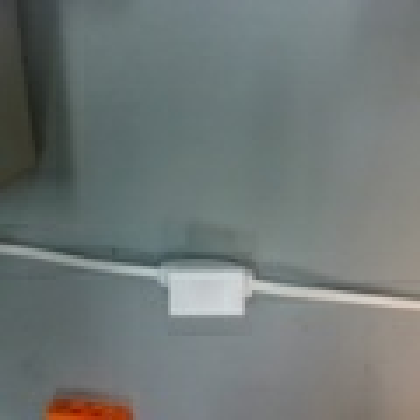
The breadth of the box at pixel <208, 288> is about 1.3 inches.
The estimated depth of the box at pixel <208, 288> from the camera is 12.2 inches.
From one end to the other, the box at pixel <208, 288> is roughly 1.9 inches.
